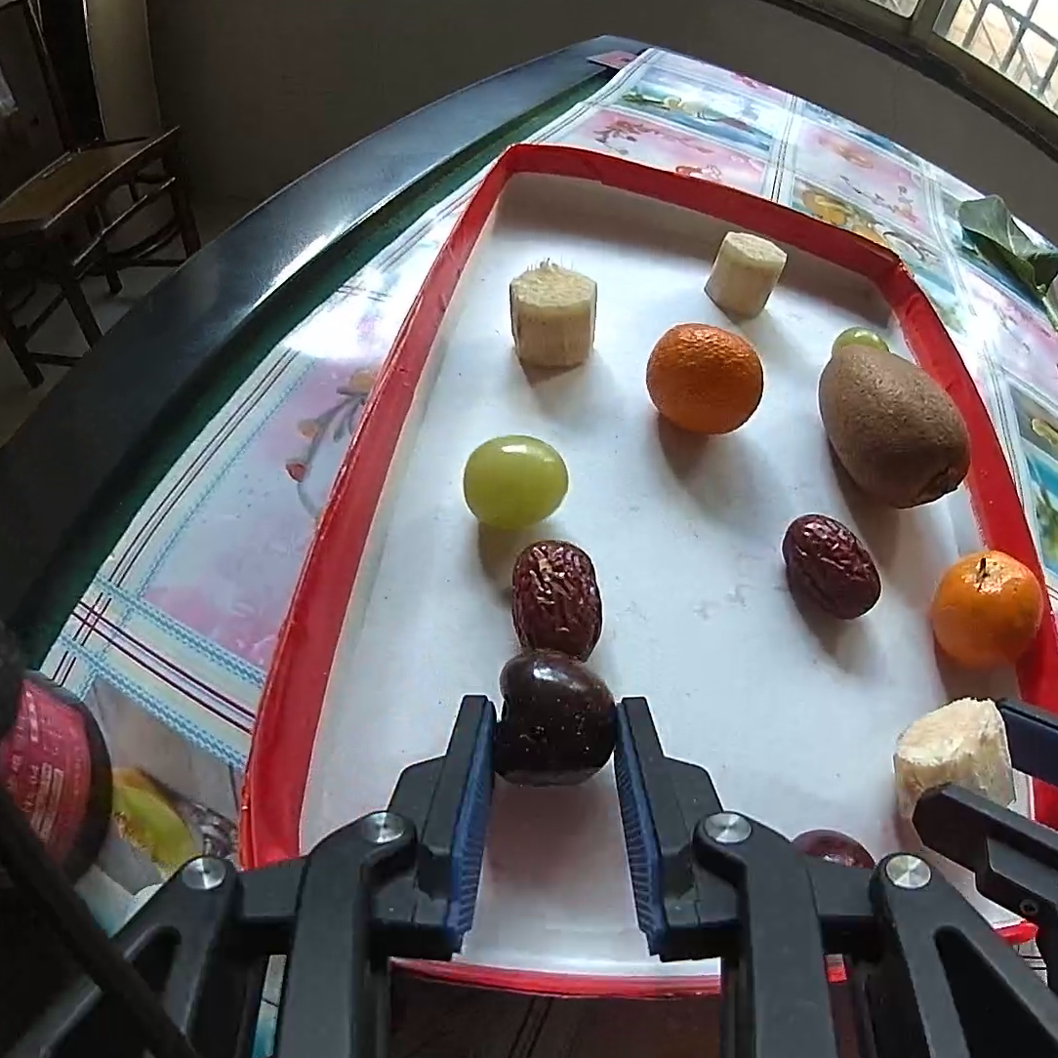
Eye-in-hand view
If x were measured leftward from the right edge, which of the kiwi and the image centre would have the higher x, the object or the centre? Return JSON.
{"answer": "the centre"}
If image x increased to the left instead, would the x of the orange near (704, 378) minus the x of the kiwi be positive or negative? Return JSON.
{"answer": "positive"}
